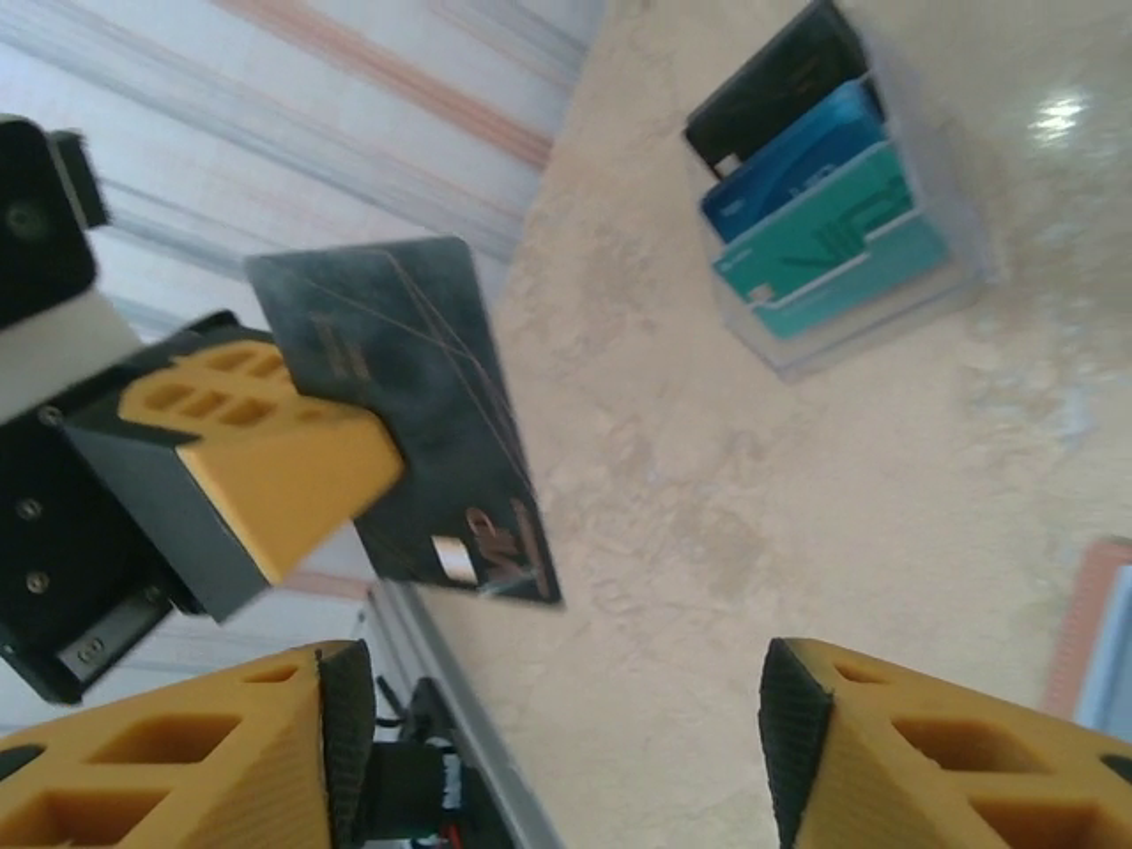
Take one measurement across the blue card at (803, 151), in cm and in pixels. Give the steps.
Real span: about 8.8 cm
Edge pixels: (706, 216), (874, 105)
Apparent span = sqrt((874 - 706)^2 + (216 - 105)^2) = 201 px
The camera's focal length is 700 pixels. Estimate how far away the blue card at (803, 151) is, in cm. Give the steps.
Distance = focal length * real span / apparent span = 700 * 8.8 / 201 = 30.6 cm
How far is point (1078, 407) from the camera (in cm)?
23.6
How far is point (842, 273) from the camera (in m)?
0.31
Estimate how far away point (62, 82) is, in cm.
56.1
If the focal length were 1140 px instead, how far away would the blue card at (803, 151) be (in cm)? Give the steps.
Distance = focal length * real span / apparent span = 1140 * 8.8 / 201 = 49.9 cm
